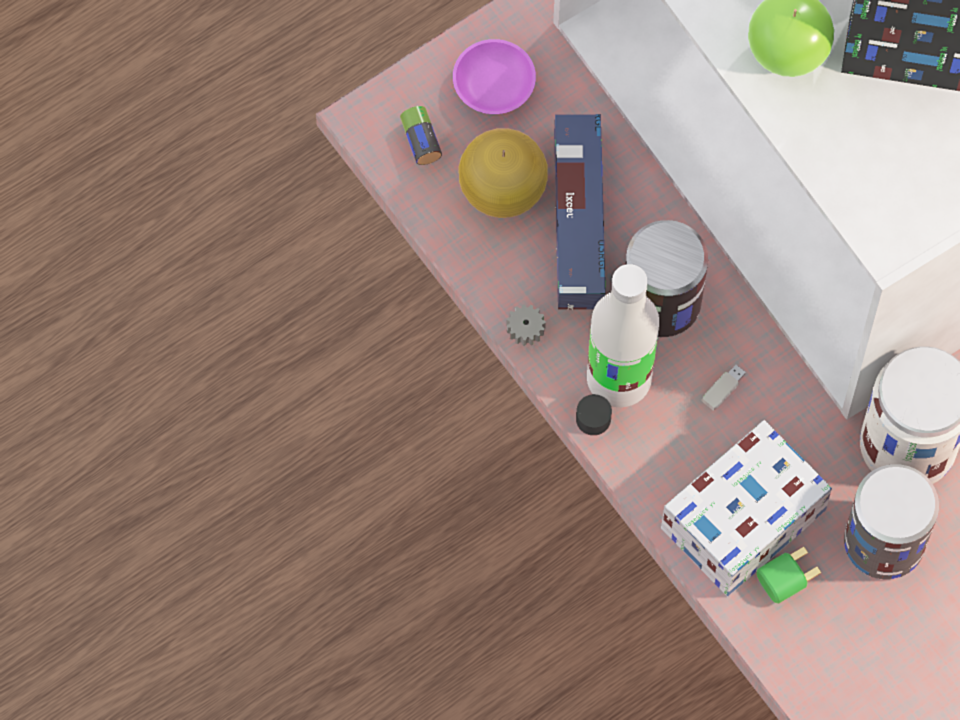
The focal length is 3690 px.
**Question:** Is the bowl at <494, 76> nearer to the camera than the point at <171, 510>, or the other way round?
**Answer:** the bowl at <494, 76>

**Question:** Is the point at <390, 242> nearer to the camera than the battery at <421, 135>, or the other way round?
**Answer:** the battery at <421, 135>

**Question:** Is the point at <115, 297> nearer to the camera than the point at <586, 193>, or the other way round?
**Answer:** the point at <586, 193>

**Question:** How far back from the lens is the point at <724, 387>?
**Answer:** about 3.39 metres

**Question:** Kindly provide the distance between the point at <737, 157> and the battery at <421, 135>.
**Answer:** about 0.30 metres

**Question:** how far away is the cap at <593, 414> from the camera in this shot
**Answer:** about 3.37 metres

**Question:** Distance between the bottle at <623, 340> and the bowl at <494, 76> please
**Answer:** about 0.38 metres

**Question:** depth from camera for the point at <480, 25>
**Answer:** about 3.54 metres

